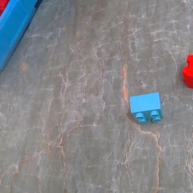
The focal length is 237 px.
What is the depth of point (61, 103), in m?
0.33
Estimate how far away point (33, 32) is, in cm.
40.3
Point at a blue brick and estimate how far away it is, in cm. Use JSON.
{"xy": [145, 107], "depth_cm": 25.1}
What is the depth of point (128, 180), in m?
0.26
